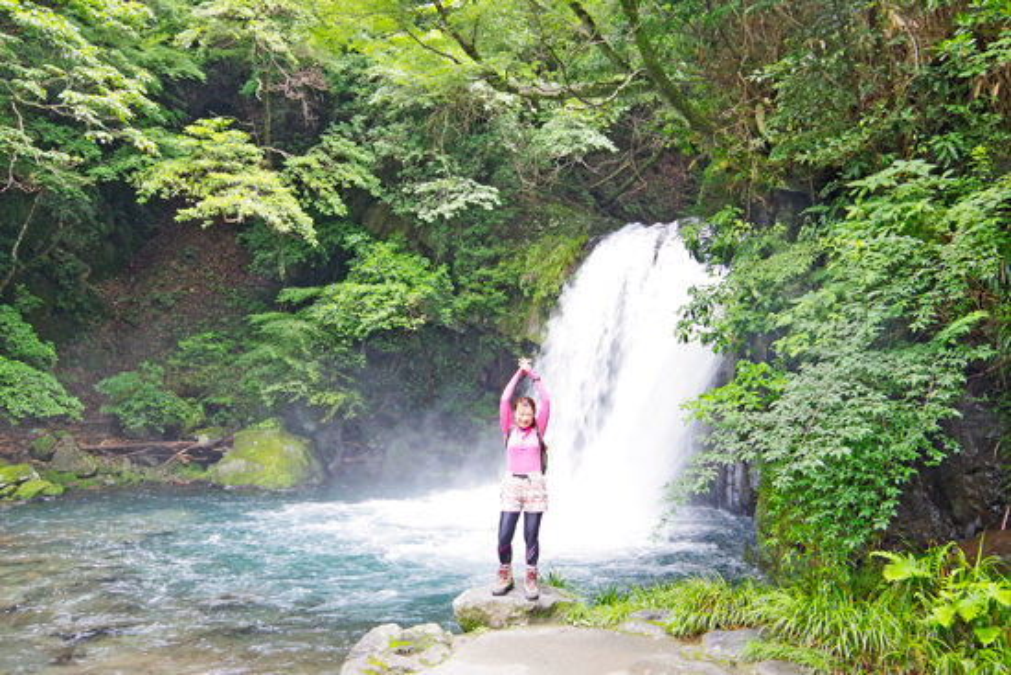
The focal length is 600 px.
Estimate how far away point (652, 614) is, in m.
4.664
